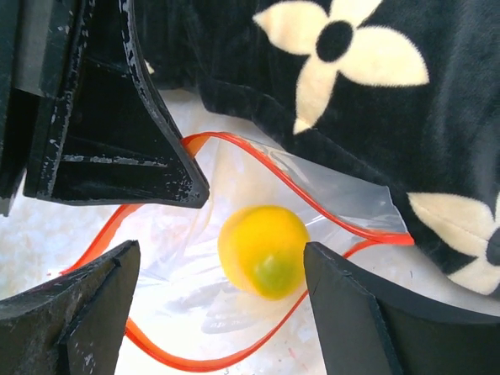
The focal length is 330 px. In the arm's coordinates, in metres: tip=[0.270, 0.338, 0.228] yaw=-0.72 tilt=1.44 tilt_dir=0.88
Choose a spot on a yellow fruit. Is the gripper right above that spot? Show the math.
Yellow fruit: pixel (263, 239)
Going straight down, the gripper lands at: (269, 337)
Offset right in the picture ≈ 0.014 m
Offset up in the picture ≈ 0.030 m
Picture right, in the arm's axes = (cos(yaw), sin(yaw)) = (cos(-0.72), sin(-0.72)) = (0.752, -0.659)
Picture up, in the arm's axes = (-sin(yaw), cos(yaw)) = (0.659, 0.752)
Move = offset right * picture right + offset up * picture up = 0.014 * (0.752, -0.659) + 0.030 * (0.659, 0.752) = (0.030, 0.013) m
Target = tip + move = (0.270, 0.338) + (0.030, 0.013) = (0.300, 0.351) m
Distance to move = sqrt(0.030^2 + 0.013^2) = 0.033 m
Lined up (within 0.02 m)? 0.033 >= 0.02, so no
